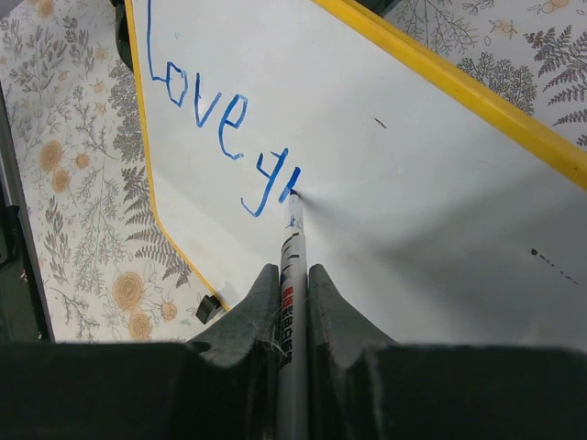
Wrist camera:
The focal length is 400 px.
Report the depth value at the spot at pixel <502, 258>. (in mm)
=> 122 millimetres
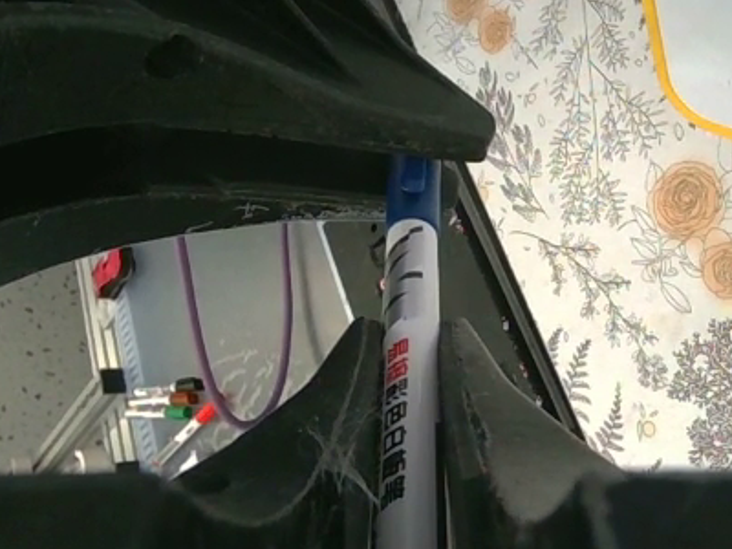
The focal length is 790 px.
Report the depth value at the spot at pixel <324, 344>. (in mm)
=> 610 millimetres
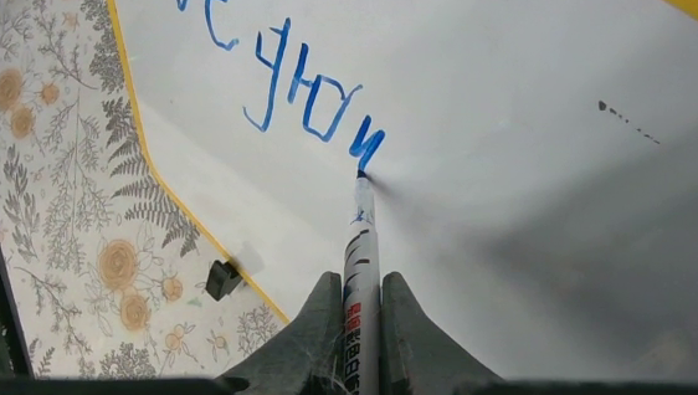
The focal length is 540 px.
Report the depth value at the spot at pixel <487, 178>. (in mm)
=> 146 millimetres
